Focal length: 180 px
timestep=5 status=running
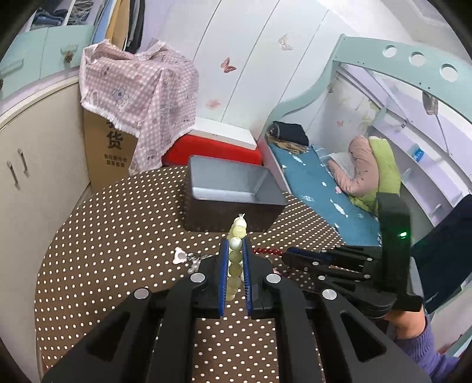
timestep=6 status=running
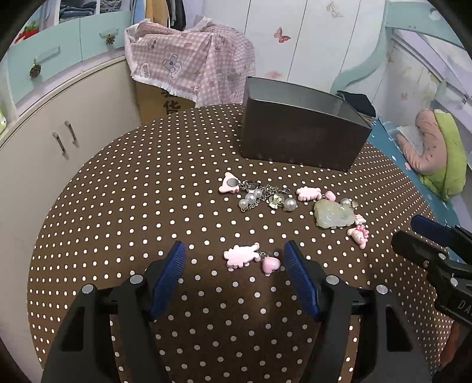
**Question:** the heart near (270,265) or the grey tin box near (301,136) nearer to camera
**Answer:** heart

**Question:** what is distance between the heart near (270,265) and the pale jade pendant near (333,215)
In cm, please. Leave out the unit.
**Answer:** 7.7

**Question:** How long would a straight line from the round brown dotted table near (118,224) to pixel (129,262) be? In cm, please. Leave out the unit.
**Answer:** 3.8

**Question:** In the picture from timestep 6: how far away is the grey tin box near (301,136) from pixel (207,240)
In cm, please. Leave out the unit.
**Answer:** 13.4

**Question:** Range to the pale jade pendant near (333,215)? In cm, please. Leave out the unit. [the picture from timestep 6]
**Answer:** 14.8

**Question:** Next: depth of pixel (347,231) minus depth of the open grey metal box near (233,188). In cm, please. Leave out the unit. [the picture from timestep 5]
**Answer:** 58.6

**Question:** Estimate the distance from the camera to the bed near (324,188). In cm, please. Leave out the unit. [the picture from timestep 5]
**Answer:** 120.1

